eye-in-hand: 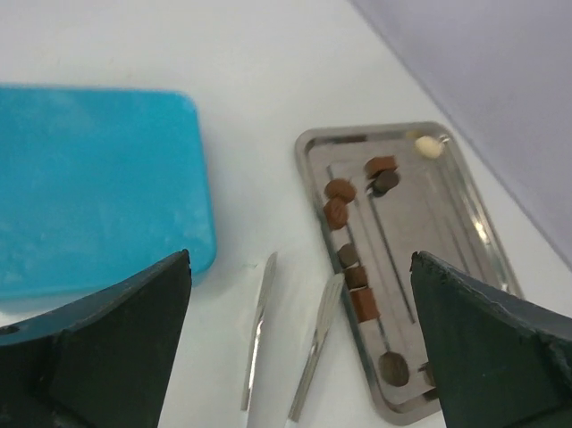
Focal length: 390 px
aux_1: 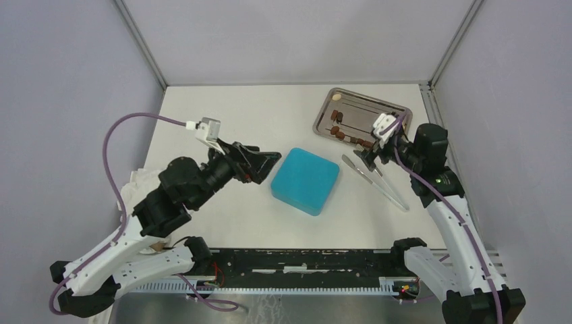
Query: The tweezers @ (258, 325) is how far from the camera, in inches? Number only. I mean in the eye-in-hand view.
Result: 15
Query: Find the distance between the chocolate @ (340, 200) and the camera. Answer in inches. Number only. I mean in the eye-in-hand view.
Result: 18
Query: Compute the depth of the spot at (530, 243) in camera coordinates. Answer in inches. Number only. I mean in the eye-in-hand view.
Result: 21
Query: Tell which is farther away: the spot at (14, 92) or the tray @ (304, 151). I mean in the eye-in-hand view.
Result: tray @ (304, 151)
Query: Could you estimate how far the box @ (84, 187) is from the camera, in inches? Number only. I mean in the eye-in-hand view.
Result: 13
